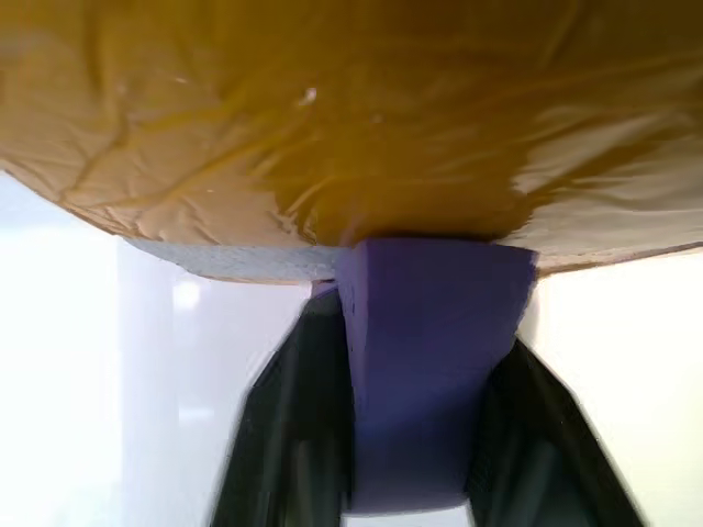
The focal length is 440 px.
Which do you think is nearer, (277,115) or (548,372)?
(277,115)

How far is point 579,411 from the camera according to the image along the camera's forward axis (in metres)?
0.063

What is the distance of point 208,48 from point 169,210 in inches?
1.33

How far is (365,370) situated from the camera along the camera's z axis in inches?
2.45

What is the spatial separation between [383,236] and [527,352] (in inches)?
1.26

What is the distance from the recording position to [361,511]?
7.0 cm

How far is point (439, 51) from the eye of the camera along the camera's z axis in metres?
0.035

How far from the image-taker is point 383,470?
67mm

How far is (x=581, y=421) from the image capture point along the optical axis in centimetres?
6.2

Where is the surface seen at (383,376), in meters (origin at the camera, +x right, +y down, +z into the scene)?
(0.005, 0.016, 0.063)

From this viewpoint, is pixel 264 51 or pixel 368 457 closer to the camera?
pixel 264 51

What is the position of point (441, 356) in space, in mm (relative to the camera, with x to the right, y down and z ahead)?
(13, 13, 63)

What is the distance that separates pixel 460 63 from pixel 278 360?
1.95 inches

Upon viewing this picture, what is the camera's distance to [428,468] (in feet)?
0.225

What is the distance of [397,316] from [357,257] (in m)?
0.010

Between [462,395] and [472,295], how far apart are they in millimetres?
16

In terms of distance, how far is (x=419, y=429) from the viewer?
2.61 inches

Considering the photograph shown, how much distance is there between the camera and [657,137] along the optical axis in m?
0.044

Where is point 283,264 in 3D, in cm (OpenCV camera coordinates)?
(-1.3, 0.0, 8.2)

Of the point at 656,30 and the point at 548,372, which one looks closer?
the point at 656,30

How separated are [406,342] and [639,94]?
39 mm
